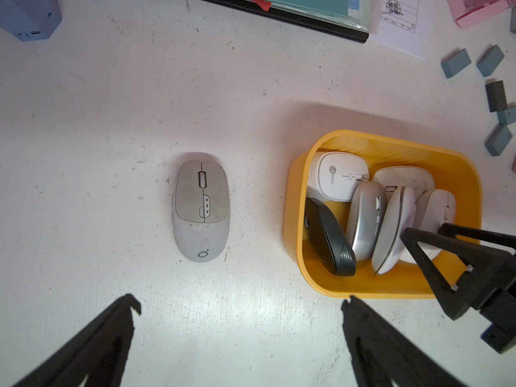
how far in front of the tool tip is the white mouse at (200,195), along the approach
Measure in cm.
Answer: approximately 14.2 cm
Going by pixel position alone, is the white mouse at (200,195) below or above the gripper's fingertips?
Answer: above
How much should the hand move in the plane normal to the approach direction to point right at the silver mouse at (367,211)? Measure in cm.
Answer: right by 15.8 cm, down by 6.0 cm
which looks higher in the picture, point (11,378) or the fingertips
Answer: the fingertips
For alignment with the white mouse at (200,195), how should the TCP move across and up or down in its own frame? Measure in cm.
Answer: left by 3.9 cm, down by 2.6 cm
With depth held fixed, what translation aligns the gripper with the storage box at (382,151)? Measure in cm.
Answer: right by 17.6 cm, up by 0.2 cm
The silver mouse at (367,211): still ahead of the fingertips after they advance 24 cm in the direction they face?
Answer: no
